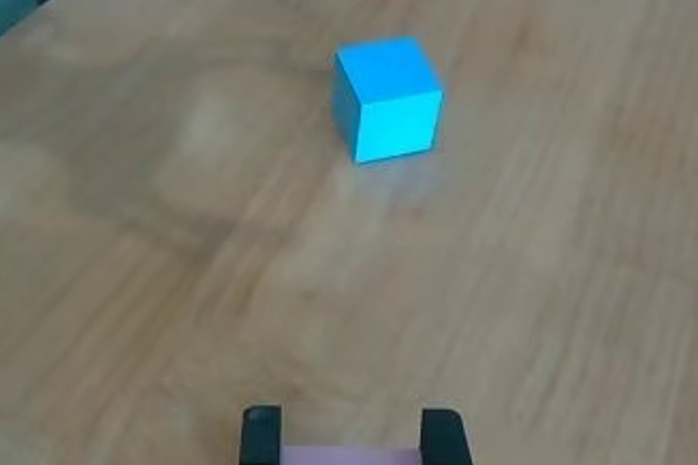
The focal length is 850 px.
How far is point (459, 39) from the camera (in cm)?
35.8
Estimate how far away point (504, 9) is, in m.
0.37
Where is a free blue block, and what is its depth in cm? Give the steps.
Pixel: (389, 90)
Edges: (379, 41), (396, 155)
Span in the image = √((396 − 379)² + (155 − 41)²) = 115 px
True span ≈ 4.2 cm
Depth = focal length × true span / span in the image = 850 × 4.2 / 115 = 31.0 cm
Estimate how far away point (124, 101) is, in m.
0.33
